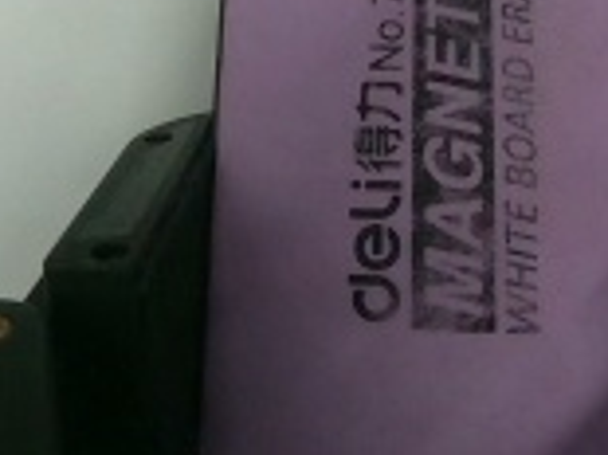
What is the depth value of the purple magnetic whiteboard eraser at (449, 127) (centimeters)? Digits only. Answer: 8.1
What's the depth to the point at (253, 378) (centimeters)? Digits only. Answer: 7.9
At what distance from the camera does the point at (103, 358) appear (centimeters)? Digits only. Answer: 6.9
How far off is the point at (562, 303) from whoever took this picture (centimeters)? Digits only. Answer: 7.8
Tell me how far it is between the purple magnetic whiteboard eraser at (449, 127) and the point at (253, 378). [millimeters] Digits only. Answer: 30
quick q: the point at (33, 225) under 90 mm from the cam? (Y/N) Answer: N
